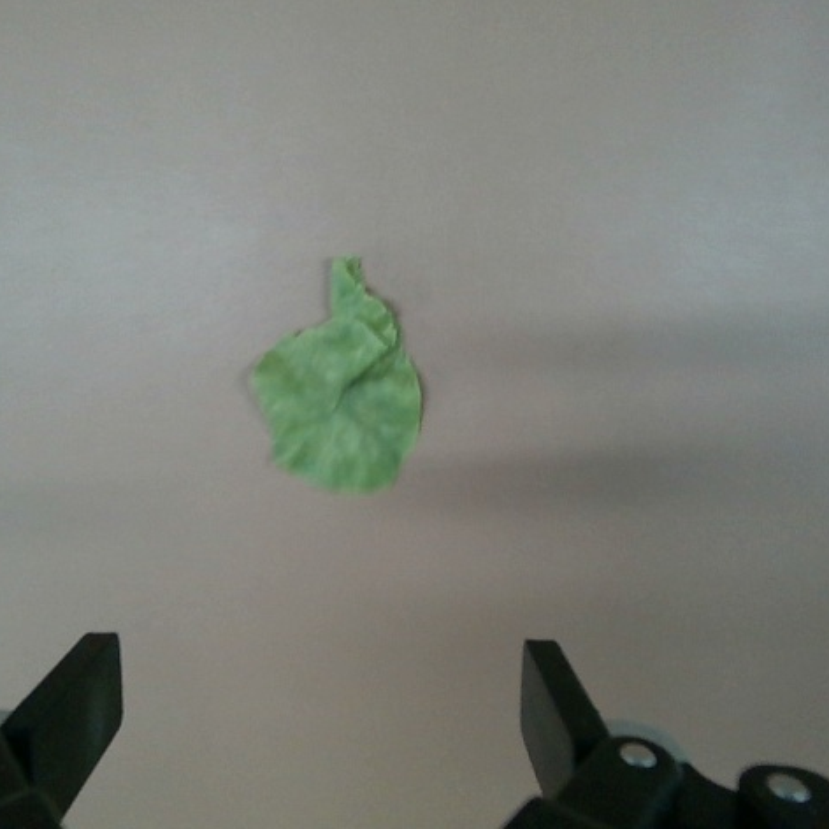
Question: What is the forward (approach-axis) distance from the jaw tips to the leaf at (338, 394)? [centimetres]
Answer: About 26.1 centimetres, forward only.

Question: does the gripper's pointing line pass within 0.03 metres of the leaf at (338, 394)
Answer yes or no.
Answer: no

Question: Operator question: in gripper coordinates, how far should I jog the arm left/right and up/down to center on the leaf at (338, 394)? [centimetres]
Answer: Move the gripper 0.7 centimetres left and 5.2 centimetres up.

